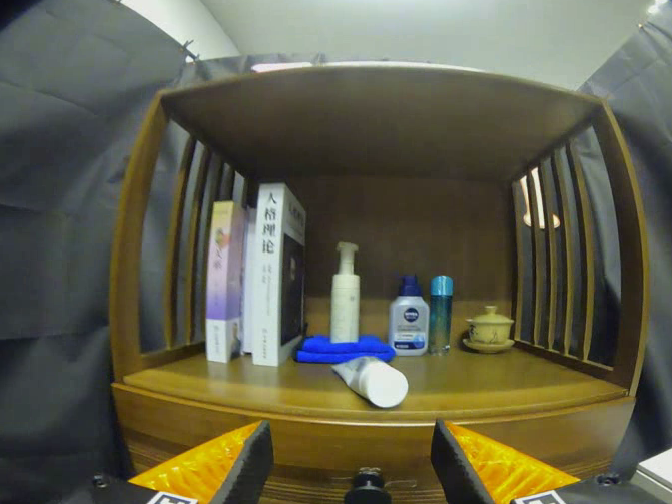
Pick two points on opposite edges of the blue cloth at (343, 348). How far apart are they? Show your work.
True size ≈ 12.6 cm
Edges: (297, 350), (390, 348)
Apparent size = sqrt((390 - 297)^2 + (350 - 348)^2) = 93 px
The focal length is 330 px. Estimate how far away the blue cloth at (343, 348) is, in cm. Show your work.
Distance from the camera = focal length * true size / apparent size = 330 * 12.6 / 93 = 44.7 cm
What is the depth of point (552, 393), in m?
0.27
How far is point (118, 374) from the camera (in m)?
0.26
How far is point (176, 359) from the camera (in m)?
0.37
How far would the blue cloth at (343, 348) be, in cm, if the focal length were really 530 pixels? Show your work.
Distance from the camera = focal length * true size / apparent size = 530 * 12.6 / 93 = 71.8 cm
